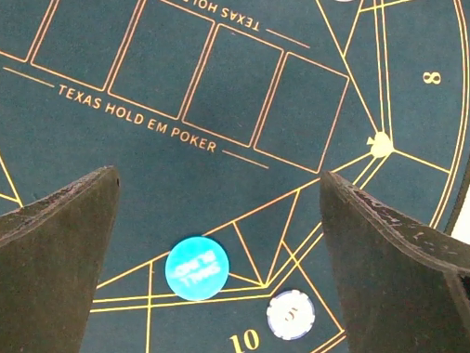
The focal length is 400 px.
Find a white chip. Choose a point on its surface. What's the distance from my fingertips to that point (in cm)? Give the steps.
Where the fingertips would meet: pixel (217, 179), depth ≈ 14.9 cm
White chip: pixel (291, 308), depth ≈ 32.9 cm
Forward = object depth − fingertip depth = 32.9 − 14.9 = 18.0 cm
Right of the fingertips ≈ 5.3 cm
Down from the fingertips ≈ 12.8 cm
Total distance = √(forward² + right² + down²) = √(18.0² + 5.3² + 12.8²) = 22.7 cm
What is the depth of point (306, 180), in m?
0.34
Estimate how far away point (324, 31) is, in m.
0.35
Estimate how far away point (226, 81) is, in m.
0.33
